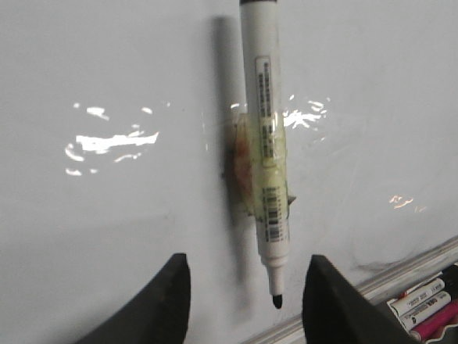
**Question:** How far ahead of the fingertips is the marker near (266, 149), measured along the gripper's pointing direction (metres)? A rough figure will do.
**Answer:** roughly 0.06 m

